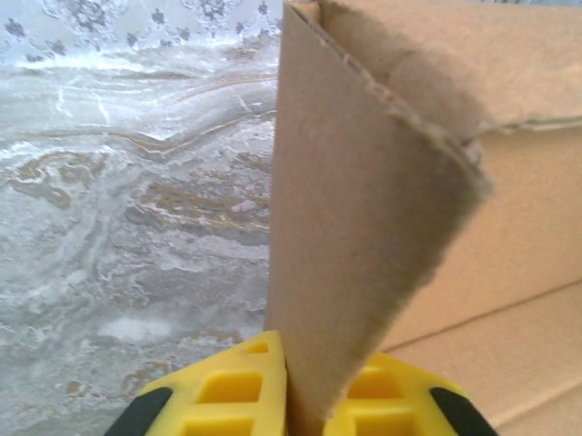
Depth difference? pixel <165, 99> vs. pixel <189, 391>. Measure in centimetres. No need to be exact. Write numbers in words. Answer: Twenty-three centimetres
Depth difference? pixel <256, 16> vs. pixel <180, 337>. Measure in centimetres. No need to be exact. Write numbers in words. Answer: Twenty-two centimetres
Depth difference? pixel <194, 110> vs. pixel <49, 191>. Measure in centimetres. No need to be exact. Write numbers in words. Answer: Seven centimetres
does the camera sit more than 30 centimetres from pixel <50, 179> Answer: No
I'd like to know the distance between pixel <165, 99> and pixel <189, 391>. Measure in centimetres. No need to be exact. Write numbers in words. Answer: Twenty-seven centimetres
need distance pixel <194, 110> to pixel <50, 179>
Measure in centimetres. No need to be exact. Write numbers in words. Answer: Twelve centimetres
